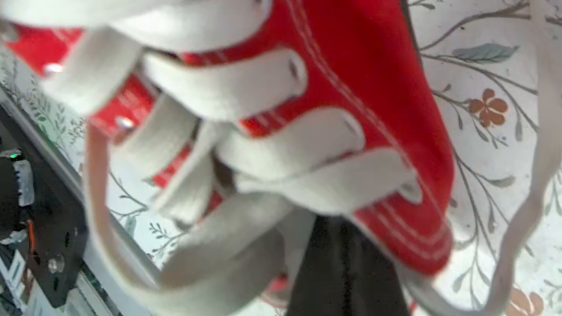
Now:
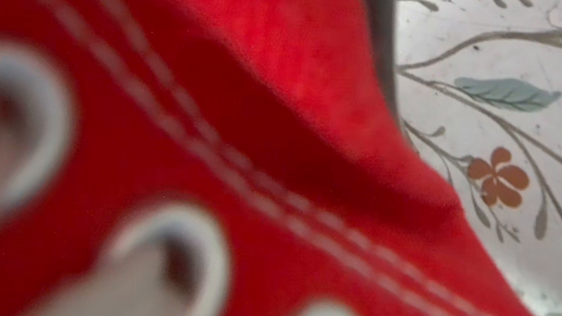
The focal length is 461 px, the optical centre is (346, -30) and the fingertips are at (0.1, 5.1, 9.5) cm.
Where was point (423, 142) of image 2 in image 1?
[438, 96]
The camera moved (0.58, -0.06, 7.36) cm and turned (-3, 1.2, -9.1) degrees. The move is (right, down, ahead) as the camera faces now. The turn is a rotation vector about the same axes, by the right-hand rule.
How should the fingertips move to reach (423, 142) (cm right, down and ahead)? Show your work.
In image 1: (438, 96)
Lens distortion: small
Corrected for the turn = (438, 96) rotated by (3, -1.2, 9.1) degrees = (408, 82)
Parallax in y = 82 - 142 = -60 px
Pixels from centre = 82 - (-30) = 112 px
Depth = (focal length × move down - pixels from centre × move ahead) / parallax = (461 × (-0.06) - 112 × 7.36) / (-60) = (-27.66 - 824.32) / (-60) = -851.98 / (-60) = 14.2 cm
Right of the camera ≈ 2.4 cm
Down from the camera ≈ 4.9 cm
Offset = (right, down, depth) - fingertips = (2.4, 4.9, 14.2) - (0.1, 5.1, 9.5) = (2.3, -0.2, 4.7) cm
Between the fingers? no
